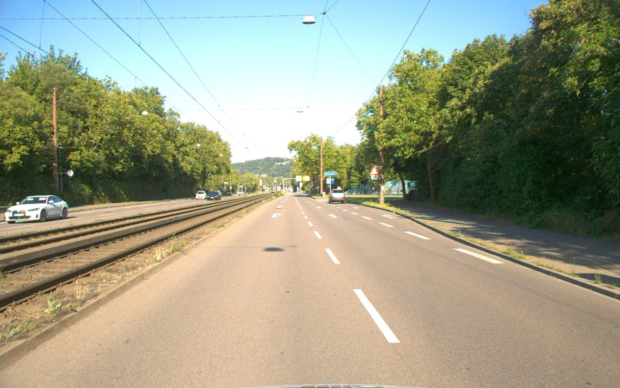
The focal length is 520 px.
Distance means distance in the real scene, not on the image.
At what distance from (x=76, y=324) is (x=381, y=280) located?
15.7 feet

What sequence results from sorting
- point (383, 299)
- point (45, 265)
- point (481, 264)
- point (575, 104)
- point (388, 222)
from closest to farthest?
point (383, 299) → point (45, 265) → point (481, 264) → point (575, 104) → point (388, 222)

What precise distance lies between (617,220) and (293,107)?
35.3 metres

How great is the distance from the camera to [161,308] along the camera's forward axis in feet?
21.5

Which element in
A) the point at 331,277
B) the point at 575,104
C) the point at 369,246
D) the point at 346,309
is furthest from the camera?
the point at 575,104

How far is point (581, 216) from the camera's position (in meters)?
18.1

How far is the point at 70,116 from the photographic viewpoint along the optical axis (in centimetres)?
6235

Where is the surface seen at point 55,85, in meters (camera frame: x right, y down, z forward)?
(-29.75, -11.52, 59.62)

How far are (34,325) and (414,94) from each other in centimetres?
4577

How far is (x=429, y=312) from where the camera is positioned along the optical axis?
649 cm

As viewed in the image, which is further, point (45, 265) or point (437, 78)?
point (437, 78)

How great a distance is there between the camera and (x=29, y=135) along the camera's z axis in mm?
43960

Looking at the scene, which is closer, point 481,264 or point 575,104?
point 481,264

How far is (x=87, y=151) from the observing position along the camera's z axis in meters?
59.5

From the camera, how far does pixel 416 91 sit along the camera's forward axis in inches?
1987

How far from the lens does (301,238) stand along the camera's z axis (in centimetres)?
1649

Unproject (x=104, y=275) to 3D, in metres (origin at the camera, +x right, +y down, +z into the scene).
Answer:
(-3.32, 1.28, 8.23)

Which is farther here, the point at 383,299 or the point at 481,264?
the point at 481,264

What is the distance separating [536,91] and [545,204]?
4.95m

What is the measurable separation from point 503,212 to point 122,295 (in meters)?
21.6

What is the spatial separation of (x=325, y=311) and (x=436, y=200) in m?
43.4

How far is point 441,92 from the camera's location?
163 ft

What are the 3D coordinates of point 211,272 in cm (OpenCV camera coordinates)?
(-189, 141, 952)
